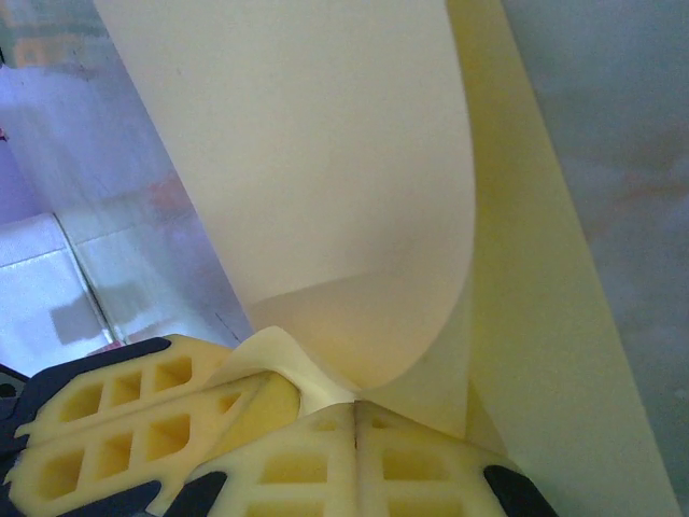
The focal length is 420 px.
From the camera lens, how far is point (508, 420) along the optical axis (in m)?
0.063

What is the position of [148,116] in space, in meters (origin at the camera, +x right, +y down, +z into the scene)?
(-0.062, -0.044, 0.129)

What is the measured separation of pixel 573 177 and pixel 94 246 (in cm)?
33.5

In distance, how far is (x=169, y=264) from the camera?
17.1 centimetres

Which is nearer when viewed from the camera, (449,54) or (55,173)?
(449,54)

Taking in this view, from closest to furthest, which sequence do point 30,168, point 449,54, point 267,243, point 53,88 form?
point 449,54, point 267,243, point 53,88, point 30,168

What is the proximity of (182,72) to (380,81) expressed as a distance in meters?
0.061

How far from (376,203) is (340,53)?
23 millimetres

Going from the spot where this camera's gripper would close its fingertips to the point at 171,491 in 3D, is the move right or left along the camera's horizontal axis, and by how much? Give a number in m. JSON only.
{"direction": "left", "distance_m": 0.038}

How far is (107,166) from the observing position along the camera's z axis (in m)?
0.190

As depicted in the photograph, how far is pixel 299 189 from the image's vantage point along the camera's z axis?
0.080m

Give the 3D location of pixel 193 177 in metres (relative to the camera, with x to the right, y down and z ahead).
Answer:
(-0.042, -0.022, 0.114)

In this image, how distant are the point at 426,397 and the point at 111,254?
0.827 feet

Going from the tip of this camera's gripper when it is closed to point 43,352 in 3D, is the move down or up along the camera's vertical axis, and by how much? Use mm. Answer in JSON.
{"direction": "down", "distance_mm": 52}

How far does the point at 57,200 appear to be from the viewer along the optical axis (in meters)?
0.368

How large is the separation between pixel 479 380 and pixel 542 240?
0.086 feet

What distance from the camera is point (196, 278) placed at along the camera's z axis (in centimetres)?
15.1

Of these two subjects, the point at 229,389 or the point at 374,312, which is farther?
the point at 229,389

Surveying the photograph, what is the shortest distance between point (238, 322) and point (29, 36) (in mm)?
197

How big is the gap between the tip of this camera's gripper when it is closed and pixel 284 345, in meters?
0.024

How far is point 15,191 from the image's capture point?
610mm

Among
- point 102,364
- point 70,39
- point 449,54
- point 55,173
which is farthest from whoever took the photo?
point 55,173

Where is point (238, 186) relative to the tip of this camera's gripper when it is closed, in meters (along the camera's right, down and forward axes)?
(-0.027, -0.053, 0.005)

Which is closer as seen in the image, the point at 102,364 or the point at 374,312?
the point at 374,312

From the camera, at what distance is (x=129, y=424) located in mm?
100

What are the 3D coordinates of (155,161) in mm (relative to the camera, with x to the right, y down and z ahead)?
(-64, -32, 138)

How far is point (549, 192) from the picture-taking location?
0.151 ft
